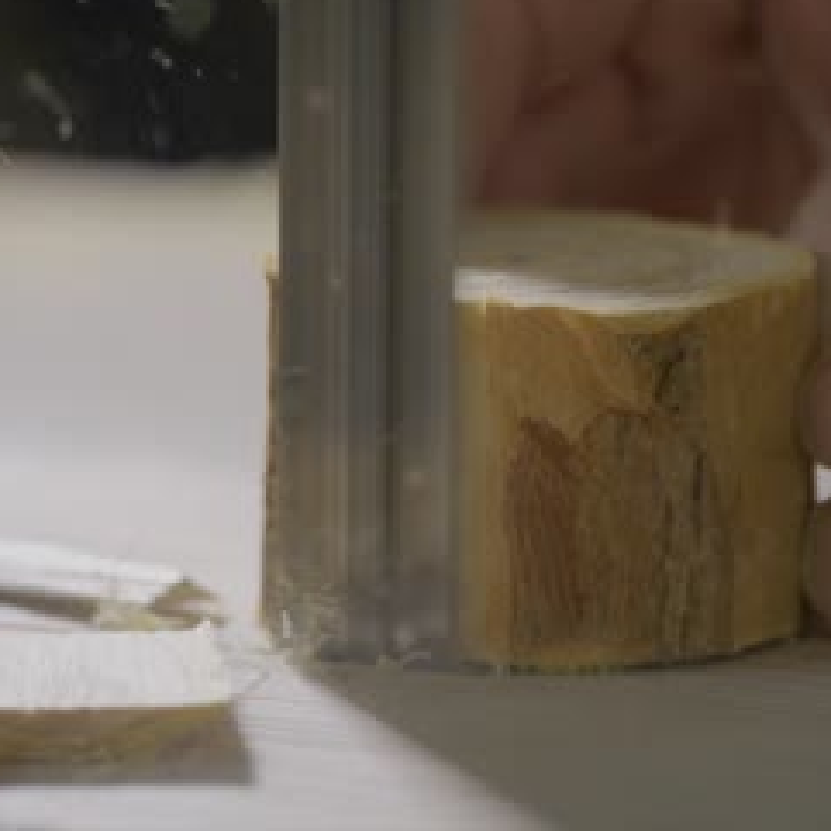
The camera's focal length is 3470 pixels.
Depth to the wood chip at pixel (74, 691), please.
=> The camera is 35.6 centimeters from the wood chip at pixel (74, 691).
What's the camera depth reading for the cylindrical wood log at pixel (622, 439)?
=> 38.1 centimeters from the camera.
How long would a straight line from the wood chip at pixel (74, 691) to the cylindrical wood log at pixel (622, 439) be?
=> Approximately 6.7 centimeters.
Point (236, 18) — depth?
=> 38.1 centimeters.
Estimate the camera's range to point (353, 301).
=> Depth: 38.0 centimeters.
Point (760, 336): less than 20 centimeters from camera? Yes or no?
=> No
How far back from the lens is point (536, 601)?
=> Its depth is about 38.4 centimeters.
